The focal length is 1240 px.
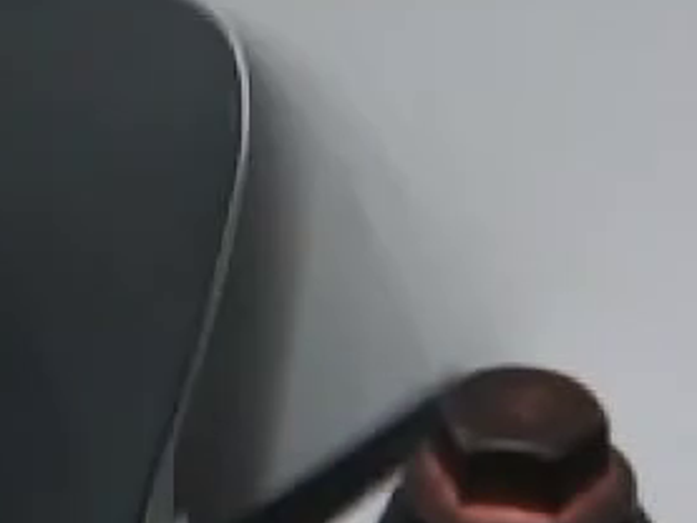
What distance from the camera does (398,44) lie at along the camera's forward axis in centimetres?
85.0

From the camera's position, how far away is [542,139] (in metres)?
0.804

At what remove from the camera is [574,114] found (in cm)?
78.1

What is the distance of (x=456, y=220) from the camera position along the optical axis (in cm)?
87.4

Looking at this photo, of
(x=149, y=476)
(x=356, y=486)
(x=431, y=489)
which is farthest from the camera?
(x=149, y=476)

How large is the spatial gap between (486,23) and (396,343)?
0.273 m

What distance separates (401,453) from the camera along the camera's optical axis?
79.6 centimetres

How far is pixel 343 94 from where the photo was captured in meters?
0.900

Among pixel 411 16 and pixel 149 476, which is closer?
pixel 411 16

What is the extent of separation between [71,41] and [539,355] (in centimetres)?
42.5

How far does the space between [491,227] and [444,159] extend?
0.058m

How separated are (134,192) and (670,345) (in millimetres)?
400

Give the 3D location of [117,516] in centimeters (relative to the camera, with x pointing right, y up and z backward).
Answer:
(-16.9, -18.8, -95.3)

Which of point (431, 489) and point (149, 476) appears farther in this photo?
point (149, 476)

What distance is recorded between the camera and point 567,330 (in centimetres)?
84.2

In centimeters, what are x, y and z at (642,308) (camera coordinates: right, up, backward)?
(19.2, -3.1, -79.7)

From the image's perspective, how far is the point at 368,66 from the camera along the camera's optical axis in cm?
87.5

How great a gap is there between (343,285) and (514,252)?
16.9cm

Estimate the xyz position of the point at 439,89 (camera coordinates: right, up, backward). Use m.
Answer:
(0.061, 0.118, -0.843)

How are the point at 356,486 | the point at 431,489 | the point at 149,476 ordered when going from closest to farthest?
the point at 431,489 < the point at 356,486 < the point at 149,476

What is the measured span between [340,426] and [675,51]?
0.447 meters

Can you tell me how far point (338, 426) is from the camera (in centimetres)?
102.7
